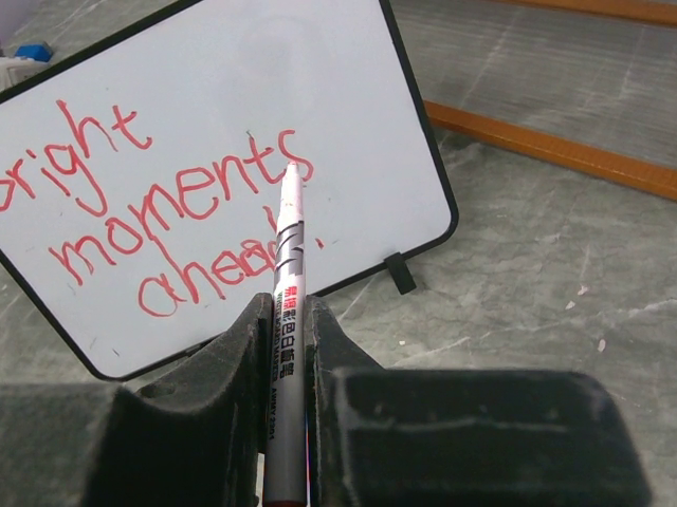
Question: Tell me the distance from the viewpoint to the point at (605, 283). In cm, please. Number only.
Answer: 32.7

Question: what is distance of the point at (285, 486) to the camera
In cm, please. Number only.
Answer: 9.6

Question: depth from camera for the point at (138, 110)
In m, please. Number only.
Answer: 0.271

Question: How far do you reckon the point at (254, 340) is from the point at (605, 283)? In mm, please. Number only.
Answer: 300

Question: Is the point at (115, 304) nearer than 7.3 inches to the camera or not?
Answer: Nope

